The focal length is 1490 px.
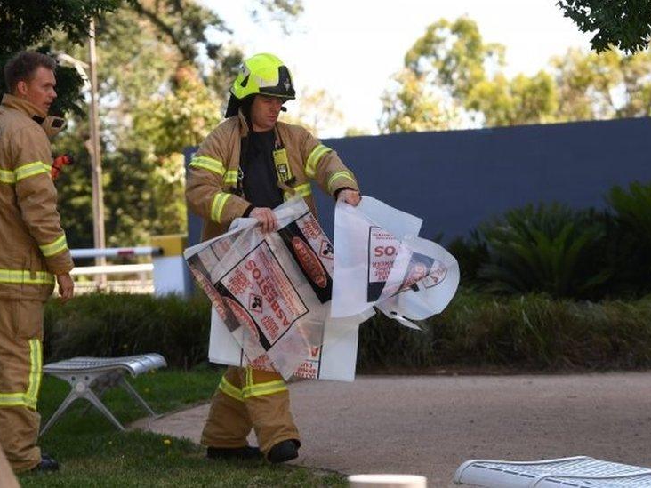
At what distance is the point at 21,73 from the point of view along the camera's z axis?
6871 mm

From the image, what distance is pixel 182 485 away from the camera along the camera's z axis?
6264 millimetres

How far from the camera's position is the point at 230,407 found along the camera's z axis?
7.08 m

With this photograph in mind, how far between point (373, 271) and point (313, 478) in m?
0.97

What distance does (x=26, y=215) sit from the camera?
6602 mm

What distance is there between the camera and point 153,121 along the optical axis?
44.5 metres

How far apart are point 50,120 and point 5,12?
88.0 inches

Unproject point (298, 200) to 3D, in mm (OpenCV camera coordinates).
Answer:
(-125, -201, 6871)

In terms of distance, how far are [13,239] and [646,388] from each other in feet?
15.8

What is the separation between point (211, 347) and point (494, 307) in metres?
5.04

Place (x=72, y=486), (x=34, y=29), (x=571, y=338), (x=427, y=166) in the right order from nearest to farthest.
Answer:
1. (x=72, y=486)
2. (x=34, y=29)
3. (x=571, y=338)
4. (x=427, y=166)

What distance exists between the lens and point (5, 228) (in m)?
6.73

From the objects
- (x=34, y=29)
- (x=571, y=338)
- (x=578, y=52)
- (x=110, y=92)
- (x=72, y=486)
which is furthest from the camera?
(x=578, y=52)

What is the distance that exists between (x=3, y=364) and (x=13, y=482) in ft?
10.8

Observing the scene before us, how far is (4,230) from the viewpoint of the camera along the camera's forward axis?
672cm

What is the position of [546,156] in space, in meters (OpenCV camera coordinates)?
(2.37, -0.94, 15.98)

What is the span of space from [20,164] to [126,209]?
4391cm

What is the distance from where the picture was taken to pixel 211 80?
38648 millimetres

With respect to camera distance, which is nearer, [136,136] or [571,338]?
[571,338]

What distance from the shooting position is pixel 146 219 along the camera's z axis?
50326 mm

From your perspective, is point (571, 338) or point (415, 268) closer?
point (415, 268)

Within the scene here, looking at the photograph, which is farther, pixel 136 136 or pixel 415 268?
pixel 136 136

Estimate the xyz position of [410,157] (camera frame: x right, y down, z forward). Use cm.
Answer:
(93, -95, 1638)
